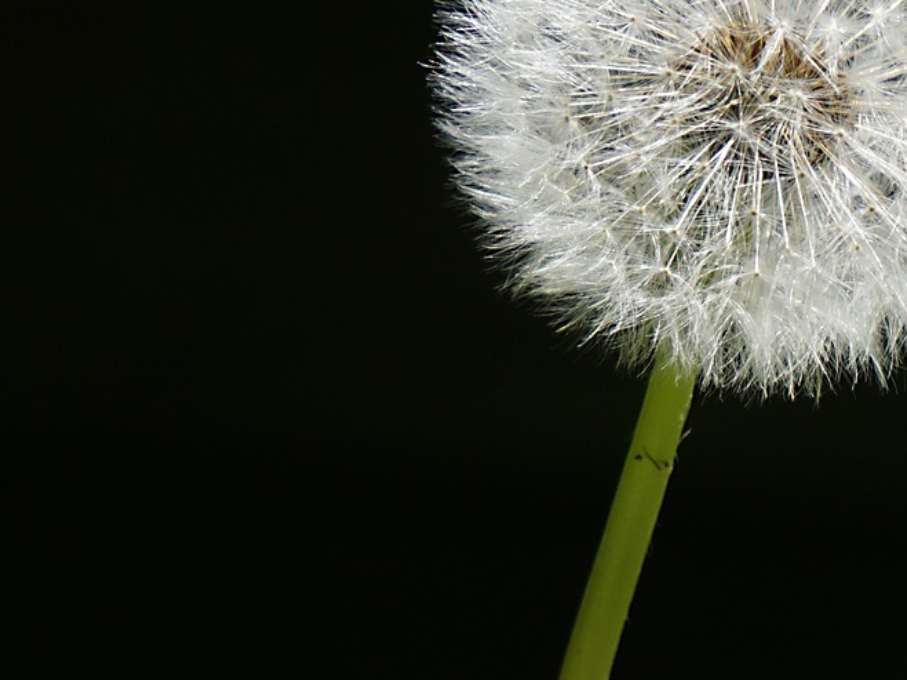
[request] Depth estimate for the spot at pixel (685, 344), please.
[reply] The depth of the spot at pixel (685, 344) is 12.9cm.
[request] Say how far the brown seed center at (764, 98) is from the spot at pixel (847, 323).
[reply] The distance of the brown seed center at (764, 98) from the spot at pixel (847, 323) is about 1.6cm.
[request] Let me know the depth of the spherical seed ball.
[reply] The spherical seed ball sits 13.8cm from the camera.
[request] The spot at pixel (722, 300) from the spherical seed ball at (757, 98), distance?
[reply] A string stretched from the spot at pixel (722, 300) to the spherical seed ball at (757, 98) would measure 1.5cm.
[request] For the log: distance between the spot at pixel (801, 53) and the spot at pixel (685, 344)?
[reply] The Euclidean distance from the spot at pixel (801, 53) to the spot at pixel (685, 344) measures 2.3cm.
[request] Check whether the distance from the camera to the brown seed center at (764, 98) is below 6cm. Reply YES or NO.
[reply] NO
